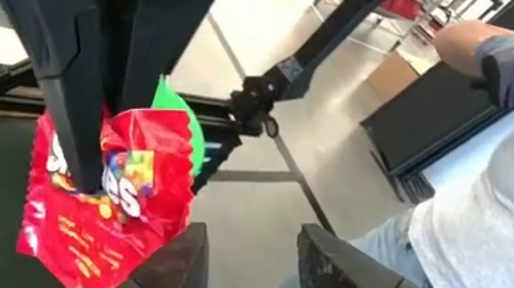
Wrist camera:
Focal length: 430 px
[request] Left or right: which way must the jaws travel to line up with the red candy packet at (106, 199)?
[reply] Left
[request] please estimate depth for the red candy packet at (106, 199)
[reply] 12.6 centimeters
